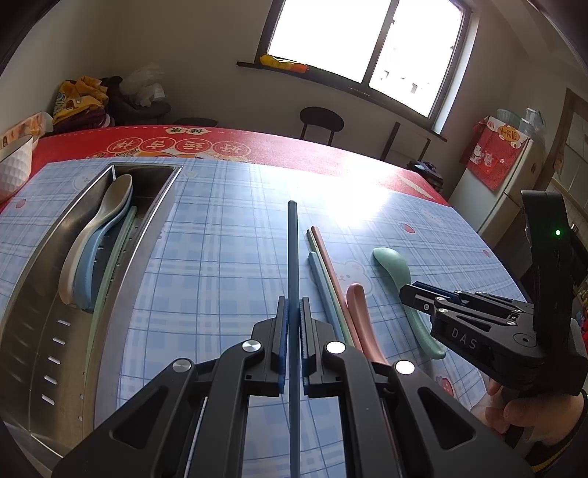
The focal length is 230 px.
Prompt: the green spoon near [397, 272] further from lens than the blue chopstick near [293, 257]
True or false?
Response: true

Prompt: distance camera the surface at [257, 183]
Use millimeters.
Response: approx. 299 millimeters

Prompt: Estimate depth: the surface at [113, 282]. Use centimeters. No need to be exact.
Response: approx. 10 centimeters

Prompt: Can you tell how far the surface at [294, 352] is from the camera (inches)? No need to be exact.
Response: approx. 4 inches

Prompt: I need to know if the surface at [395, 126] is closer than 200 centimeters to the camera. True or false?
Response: true

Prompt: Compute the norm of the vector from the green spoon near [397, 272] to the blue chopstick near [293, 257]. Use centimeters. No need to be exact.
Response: approx. 14 centimeters

